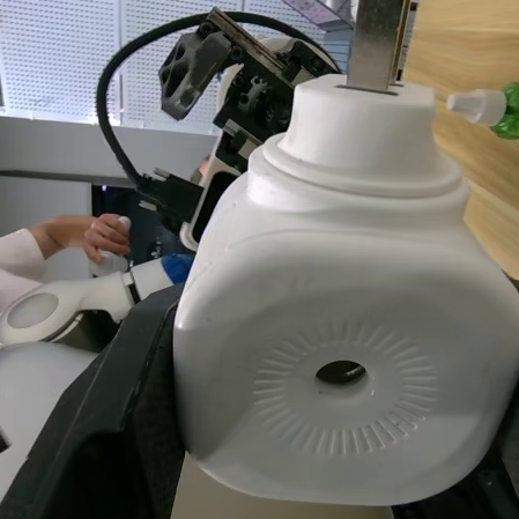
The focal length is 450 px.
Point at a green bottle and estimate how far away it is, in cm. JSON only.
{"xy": [518, 111], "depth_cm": 35.2}
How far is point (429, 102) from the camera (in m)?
0.065
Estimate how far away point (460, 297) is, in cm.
6.3
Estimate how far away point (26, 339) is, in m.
0.315
